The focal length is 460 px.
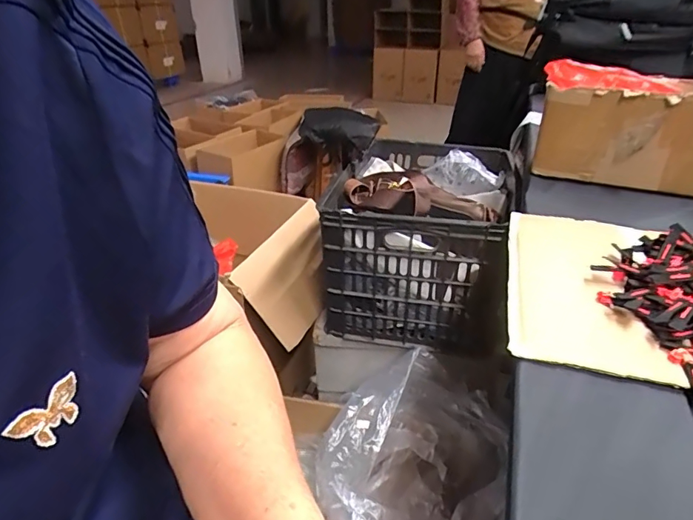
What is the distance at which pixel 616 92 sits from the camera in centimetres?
67.7

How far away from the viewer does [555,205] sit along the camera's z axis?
75.3 centimetres

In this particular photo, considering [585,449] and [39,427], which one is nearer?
[39,427]

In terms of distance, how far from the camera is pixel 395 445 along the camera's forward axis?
2.533ft

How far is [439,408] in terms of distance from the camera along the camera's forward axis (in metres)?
0.829

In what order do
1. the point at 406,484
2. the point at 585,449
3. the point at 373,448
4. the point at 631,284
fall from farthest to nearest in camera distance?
the point at 406,484
the point at 373,448
the point at 631,284
the point at 585,449

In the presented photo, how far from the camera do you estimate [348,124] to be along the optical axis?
1.631 metres

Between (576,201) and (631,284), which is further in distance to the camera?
(576,201)

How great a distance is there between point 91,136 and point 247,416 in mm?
171

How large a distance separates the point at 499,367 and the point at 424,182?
1.170 ft

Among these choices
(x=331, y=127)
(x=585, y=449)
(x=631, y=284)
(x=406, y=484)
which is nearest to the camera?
(x=585, y=449)

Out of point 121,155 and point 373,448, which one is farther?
point 373,448

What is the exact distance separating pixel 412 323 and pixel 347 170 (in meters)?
0.363

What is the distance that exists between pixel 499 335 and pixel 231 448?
0.649 m

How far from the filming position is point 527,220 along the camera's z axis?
640mm

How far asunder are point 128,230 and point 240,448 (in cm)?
13.0

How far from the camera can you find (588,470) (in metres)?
0.308

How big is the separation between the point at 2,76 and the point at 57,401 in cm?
12.4

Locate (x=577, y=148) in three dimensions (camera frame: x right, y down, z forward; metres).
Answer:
(0.369, -0.178, 0.730)

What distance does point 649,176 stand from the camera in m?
0.710

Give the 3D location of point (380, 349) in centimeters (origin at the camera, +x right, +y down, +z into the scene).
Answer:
(6.9, 18.0, 92.3)

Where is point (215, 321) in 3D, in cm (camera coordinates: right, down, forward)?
(-9.0, 4.2, 31.5)

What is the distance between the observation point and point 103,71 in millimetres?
202
